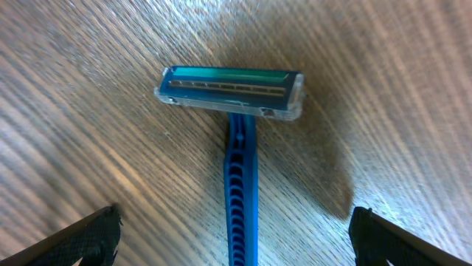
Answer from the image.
<question>Does the robot need to move its hand up or down, as its camera sees things, to point at the blue razor seen at (246, 92)?</question>
<answer>up</answer>
<question>Where is the blue razor seen at (246, 92) left-right relative to the gripper fingers, and how far, in metres?</question>
<answer>0.004 right</answer>
